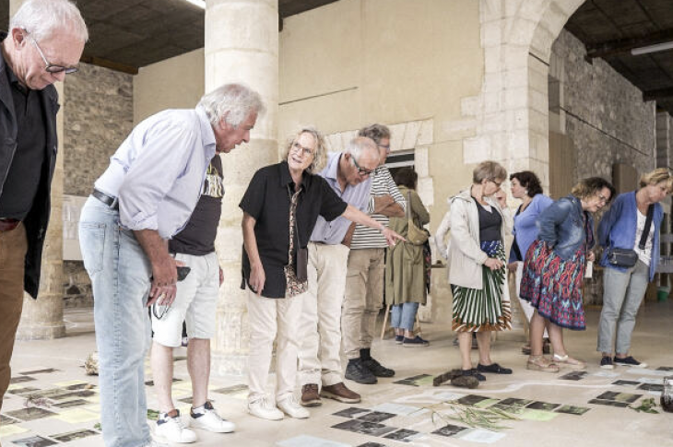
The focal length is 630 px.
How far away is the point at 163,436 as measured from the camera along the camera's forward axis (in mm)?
2717

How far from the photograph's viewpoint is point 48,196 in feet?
6.07

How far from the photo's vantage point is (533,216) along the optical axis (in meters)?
4.91

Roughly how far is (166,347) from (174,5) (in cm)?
704

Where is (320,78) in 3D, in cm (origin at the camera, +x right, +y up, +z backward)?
(-22, 199, -871)

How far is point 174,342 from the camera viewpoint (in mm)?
2725

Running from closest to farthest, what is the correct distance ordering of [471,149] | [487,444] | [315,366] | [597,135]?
[487,444]
[315,366]
[471,149]
[597,135]

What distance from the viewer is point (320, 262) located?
3.44 meters

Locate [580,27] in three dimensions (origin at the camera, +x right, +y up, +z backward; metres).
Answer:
(3.72, 3.00, -9.66)

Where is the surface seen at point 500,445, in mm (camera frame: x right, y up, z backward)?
(682, -926, -2637)

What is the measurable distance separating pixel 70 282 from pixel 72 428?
331 inches

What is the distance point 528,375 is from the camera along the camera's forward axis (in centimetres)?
421

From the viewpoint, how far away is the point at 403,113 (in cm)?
785

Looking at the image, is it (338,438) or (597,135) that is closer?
(338,438)

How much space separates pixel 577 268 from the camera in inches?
172

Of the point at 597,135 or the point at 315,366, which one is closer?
the point at 315,366

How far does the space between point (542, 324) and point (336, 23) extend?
5.60m

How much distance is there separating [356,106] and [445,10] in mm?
1645

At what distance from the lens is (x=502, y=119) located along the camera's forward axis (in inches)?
270

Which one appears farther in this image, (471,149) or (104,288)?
(471,149)

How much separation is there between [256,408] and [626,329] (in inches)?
117

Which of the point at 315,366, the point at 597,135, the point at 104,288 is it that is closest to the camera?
the point at 104,288

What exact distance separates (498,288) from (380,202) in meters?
1.01
